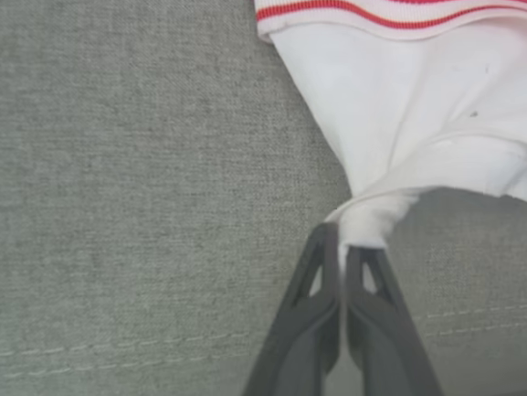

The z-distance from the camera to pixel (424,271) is 15.4 centimeters.
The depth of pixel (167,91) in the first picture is 15.3 centimeters.
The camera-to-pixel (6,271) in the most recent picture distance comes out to 14.3 centimeters.
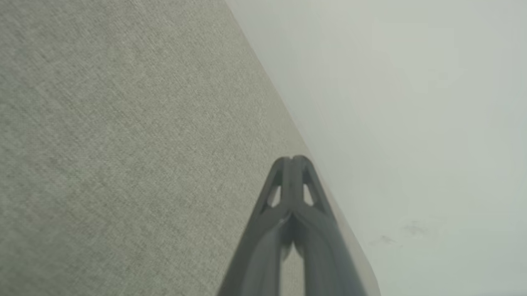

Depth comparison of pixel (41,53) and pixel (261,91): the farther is pixel (261,91).
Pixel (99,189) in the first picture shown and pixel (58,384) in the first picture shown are 5.9 centimeters apart.
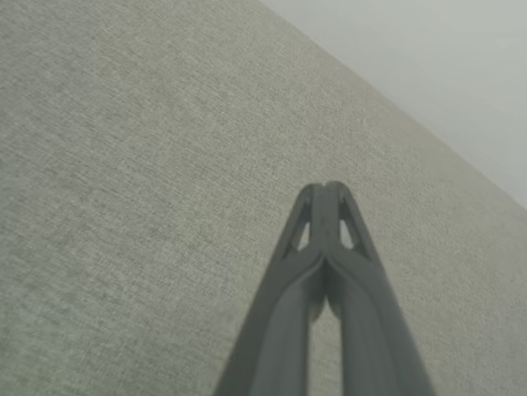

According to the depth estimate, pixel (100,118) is 21.9 centimeters from the camera.
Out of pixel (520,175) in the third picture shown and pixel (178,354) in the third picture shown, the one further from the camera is pixel (520,175) in the third picture shown.
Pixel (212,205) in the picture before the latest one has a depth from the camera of 23.0 centimeters.
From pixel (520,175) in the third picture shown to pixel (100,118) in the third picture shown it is 72.6 centimeters.
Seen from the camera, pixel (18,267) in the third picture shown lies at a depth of 17.1 centimeters.
